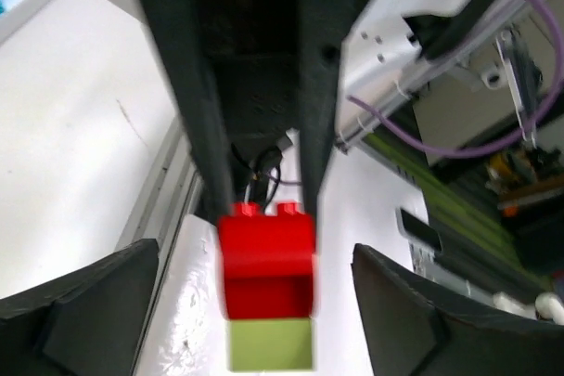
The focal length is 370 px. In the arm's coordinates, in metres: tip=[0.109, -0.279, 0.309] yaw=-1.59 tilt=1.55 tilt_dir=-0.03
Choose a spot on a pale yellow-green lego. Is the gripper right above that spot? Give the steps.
Pale yellow-green lego: pixel (269, 345)
Spot straight below the gripper: (252, 250)
Offset right in the image ≈ 0.007 m
Offset up in the image ≈ -0.038 m
Image right, in the arm's axes = (cos(yaw), sin(yaw)) = (cos(-1.59), sin(-1.59)) = (-0.019, -1.000)
Image up, in the arm's axes = (-sin(yaw), cos(yaw)) = (1.000, -0.019)
Move = offset right · image right + offset up · image up = 0.007 · (-0.019, -1.000) + (-0.038) · (1.000, -0.019) = (-0.038, -0.006) m
Goal = tip + move = (0.109, -0.279) + (-0.038, -0.006) = (0.071, -0.285) m
Length of the move = √((-0.038)² + (-0.006)²) = 0.038 m
Lined up (within 0.02 m)? 0.038 ≥ 0.02, so no
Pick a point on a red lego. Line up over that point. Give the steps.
Red lego: pixel (267, 262)
Spot straight below the gripper: (252, 250)
Offset right in the image ≈ -0.007 m, after correcting for the viewing angle (in raw pixels, the point is right of the landing spot)
Offset up in the image ≈ -0.018 m
Image right, in the arm's axes = (cos(yaw), sin(yaw)) = (cos(-1.59), sin(-1.59)) = (-0.019, -1.000)
Image up, in the arm's axes = (-sin(yaw), cos(yaw)) = (1.000, -0.019)
Move = offset right · image right + offset up · image up = -0.007 · (-0.019, -1.000) + (-0.018) · (1.000, -0.019) = (-0.018, 0.007) m
Goal = tip + move = (0.109, -0.279) + (-0.018, 0.007) = (0.091, -0.272) m
Length of the move = √((-0.018)² + 0.007²) = 0.019 m
Lined up before the move (within 0.02 m)? 0.019 < 0.02, so yes
